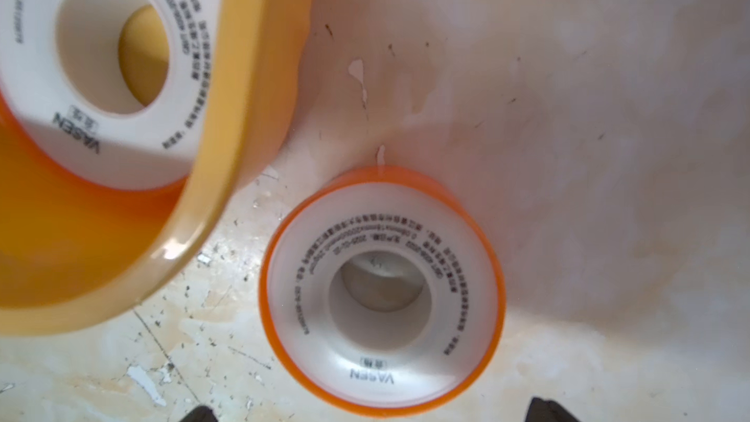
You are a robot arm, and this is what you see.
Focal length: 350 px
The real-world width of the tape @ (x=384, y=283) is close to 71 mm.
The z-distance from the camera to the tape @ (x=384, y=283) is 128 mm.
